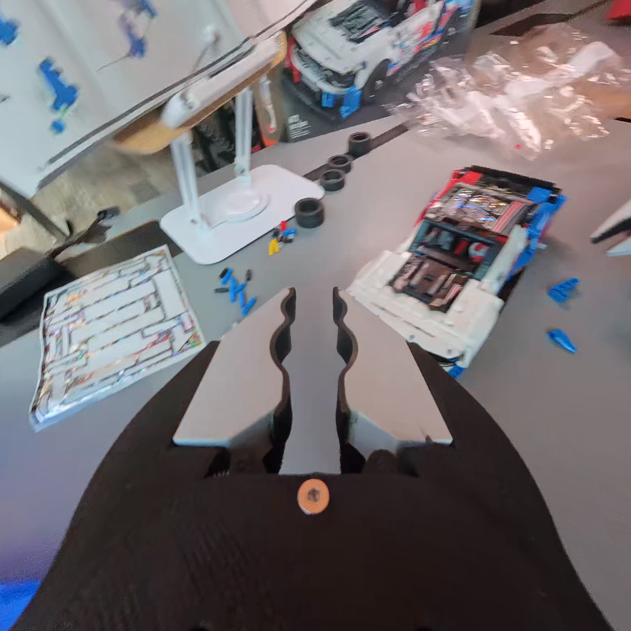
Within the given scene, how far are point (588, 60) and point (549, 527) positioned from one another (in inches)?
27.84

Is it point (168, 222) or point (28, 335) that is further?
point (168, 222)

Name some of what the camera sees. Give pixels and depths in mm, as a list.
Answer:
- beam [563, 290]: 260 mm

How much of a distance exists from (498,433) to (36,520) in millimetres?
314

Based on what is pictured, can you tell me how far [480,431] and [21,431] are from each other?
1.195 feet

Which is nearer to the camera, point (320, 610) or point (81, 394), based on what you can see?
point (320, 610)

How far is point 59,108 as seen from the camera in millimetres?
163

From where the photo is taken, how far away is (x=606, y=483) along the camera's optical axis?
0.18 meters

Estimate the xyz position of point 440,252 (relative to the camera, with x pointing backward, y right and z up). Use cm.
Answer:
(-24.7, 11.7, 5.9)

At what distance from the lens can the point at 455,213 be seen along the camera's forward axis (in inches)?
9.81

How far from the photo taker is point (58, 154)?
165 millimetres

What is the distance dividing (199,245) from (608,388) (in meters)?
0.45

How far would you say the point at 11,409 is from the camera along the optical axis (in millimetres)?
255

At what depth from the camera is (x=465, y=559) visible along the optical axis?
0.04m

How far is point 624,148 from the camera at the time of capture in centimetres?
39.7

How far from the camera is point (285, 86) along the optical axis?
1.506 ft

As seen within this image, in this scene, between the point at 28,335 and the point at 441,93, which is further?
the point at 441,93

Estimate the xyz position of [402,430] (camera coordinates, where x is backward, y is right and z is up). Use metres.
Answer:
(-0.066, 0.022, -0.029)
